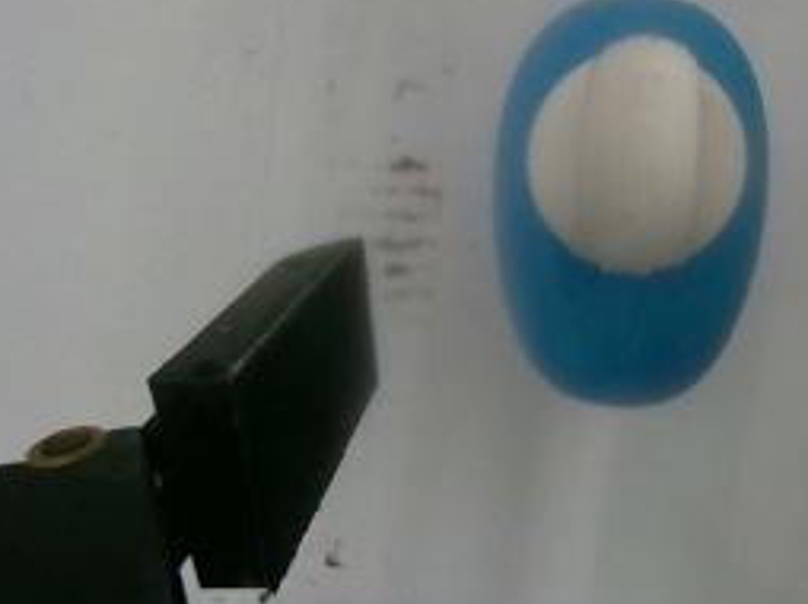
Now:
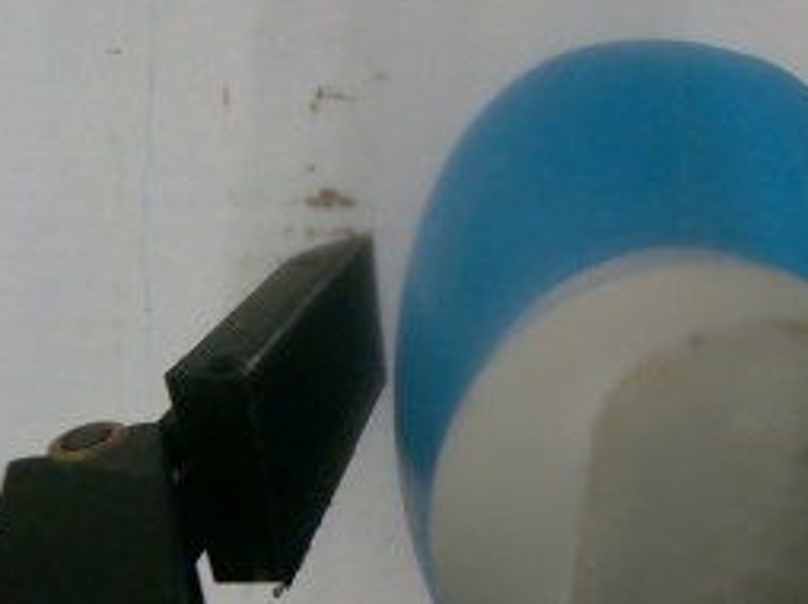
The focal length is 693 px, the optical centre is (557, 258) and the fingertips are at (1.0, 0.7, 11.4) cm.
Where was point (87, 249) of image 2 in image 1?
[219, 203]
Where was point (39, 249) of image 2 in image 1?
[183, 203]
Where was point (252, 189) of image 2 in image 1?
[348, 156]
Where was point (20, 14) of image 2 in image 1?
[181, 26]
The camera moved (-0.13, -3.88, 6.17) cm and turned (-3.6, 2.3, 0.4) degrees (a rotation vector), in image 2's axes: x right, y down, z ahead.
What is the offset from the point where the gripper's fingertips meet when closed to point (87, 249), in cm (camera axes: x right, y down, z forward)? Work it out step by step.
In image 1: (219, 203)
Lens distortion: small
Corrected for the turn = (219, 203) rotated by (3.6, -2.3, -0.4) degrees = (181, 160)
Shift in x = 181 - 87 = 94 px
Pixels from centre = 181 - 557 = -376 px
Depth = (focal length * move right - pixels from centre * move ahead) / shift = (693 * (-0.13) - (-376) * 6.17) / 94 = (-90.09 - (-2319.92)) / 94 = 2229.83 / 94 = 23.7 cm
Right of the camera = (x - centre x) * depth / focal length = (87 - 557) * 23.7 / 693 = -16.1 cm
Down from the camera = (y - centre y) * depth / focal length = (249 - 258) * 23.7 / 693 = -0.3 cm
Offset = (right, down, depth) - fingertips = (-16.1, -0.3, 23.7) - (1.0, 0.7, 11.4) = (-17.1, -1.0, 12.3) cm
Between the fingers? no
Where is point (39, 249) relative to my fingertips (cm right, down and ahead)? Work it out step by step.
In image 1: (183, 203)
Lens distortion: small
Corrected for the turn = (183, 203) rotated by (3.6, -2.3, -0.4) degrees = (143, 160)
Shift in x = 143 - 39 = 104 px
Pixels from centre = 143 - 557 = -414 px
Depth = (focal length * move right - pixels from centre * move ahead) / shift = (693 * (-0.13) - (-414) * 6.17) / 104 = (-90.09 - (-2554.38)) / 104 = 2464.29 / 104 = 23.7 cm
Right of the camera: about -17.9 cm
Down from the camera: about -0.3 cm
Offset = (right, down, depth) - fingertips = (-17.9, -0.3, 23.7) - (1.0, 0.7, 11.4) = (-18.9, -1.0, 12.3) cm
Between the fingers? no
